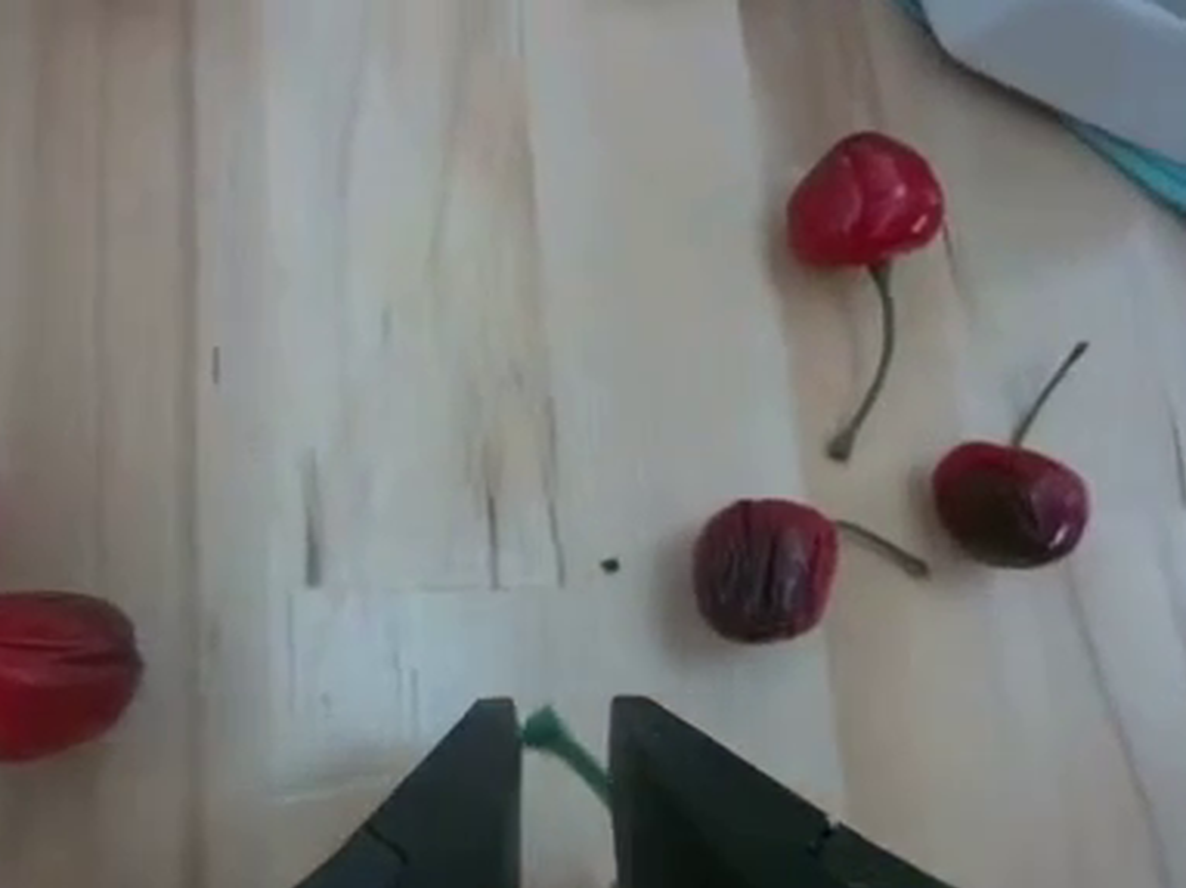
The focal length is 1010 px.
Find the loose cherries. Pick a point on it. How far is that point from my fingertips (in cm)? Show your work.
Where the fingertips would meet: pixel (566, 735), depth ≈ 10.9 cm
Loose cherries: pixel (766, 570), depth ≈ 14.3 cm
Forward = object depth - fingertip depth = 14.3 - 10.9 = 3.4 cm
Right of the fingertips ≈ 3.2 cm
Down from the fingertips ≈ -1.8 cm
Distance = sqrt(forward^2 + right^2 + down^2) = sqrt(3.4^2 + 3.2^2 + (-1.8)^2) = 5.0 cm
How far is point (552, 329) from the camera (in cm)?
16.0
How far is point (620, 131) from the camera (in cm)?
17.3
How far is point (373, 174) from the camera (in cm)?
15.7
